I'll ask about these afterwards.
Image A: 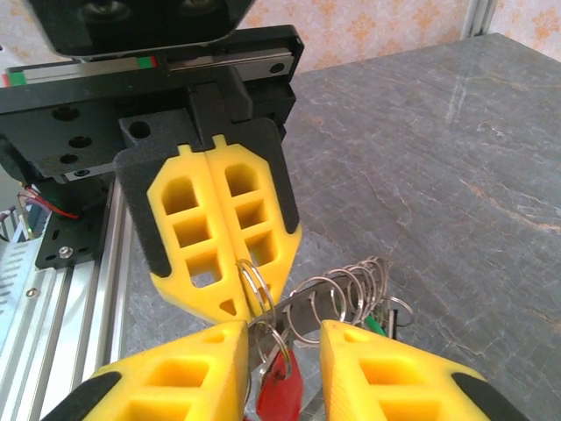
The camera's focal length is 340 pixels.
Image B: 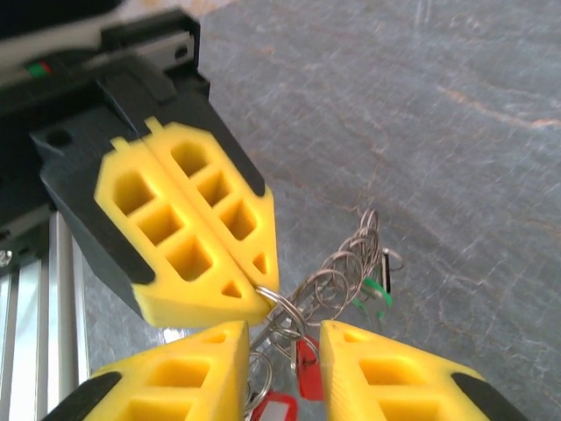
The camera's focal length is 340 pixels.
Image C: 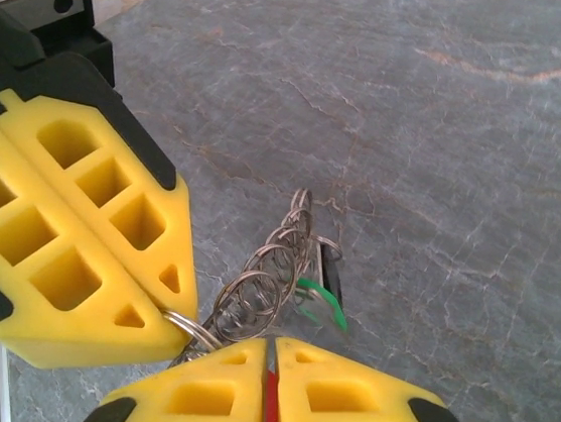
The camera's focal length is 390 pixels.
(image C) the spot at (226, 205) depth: 11.4 in.
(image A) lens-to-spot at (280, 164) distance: 4.7 in.
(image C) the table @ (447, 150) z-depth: 10.6 in.
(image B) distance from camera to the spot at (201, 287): 3.6 in.
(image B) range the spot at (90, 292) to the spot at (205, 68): 12.3 in.
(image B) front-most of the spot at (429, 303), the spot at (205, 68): The spot at (429, 303).
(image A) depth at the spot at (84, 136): 4.3 in.
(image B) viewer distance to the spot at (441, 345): 8.6 in.
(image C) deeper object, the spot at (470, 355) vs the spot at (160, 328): The spot at (470, 355).
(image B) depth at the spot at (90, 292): 11.6 in.
